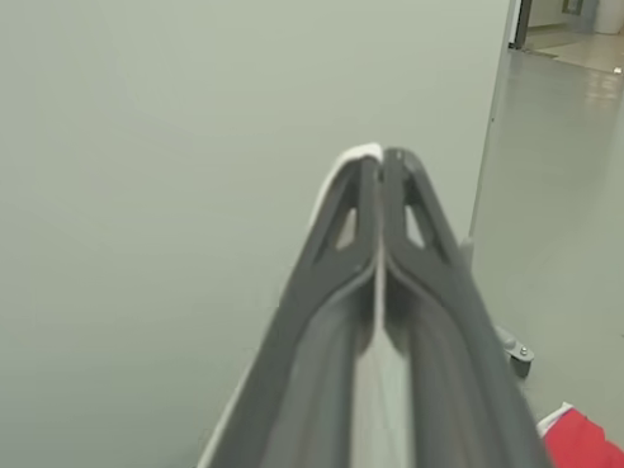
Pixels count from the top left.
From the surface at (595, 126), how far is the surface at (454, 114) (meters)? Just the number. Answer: 2.514
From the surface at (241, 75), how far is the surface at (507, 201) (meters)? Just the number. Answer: 1.762
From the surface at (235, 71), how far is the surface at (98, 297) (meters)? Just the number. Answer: 0.303
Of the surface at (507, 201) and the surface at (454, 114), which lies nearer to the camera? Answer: surface at (454, 114)
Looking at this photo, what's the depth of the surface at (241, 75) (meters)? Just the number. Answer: 0.728
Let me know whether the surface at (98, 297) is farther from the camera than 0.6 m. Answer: yep
